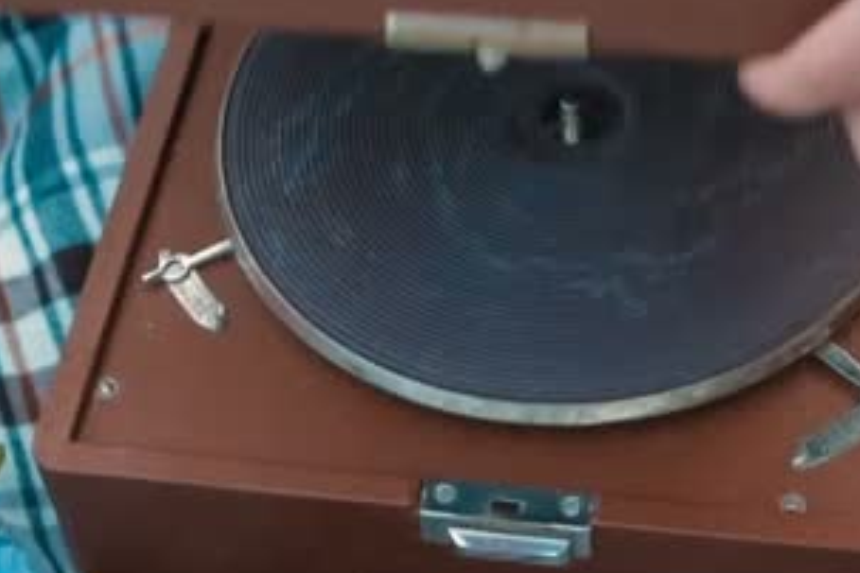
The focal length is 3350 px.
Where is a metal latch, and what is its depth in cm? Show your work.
Position in the image: (486, 35)
Edge pixels: (384, 29), (586, 43)
Span in pixels = sqrt((586 - 384)^2 + (43 - 29)^2) = 202 px
Physical span ≈ 6.0 cm
Distance from the camera = focal length * physical span / span in pixels = 3350 * 6.0 / 202 = 99.5 cm
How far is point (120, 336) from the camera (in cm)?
114.2
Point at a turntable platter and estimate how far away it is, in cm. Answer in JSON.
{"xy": [543, 228], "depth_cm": 113.4}
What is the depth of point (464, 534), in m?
1.10
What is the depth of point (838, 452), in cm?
109.4
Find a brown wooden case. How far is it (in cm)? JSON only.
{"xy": [659, 494], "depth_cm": 109.0}
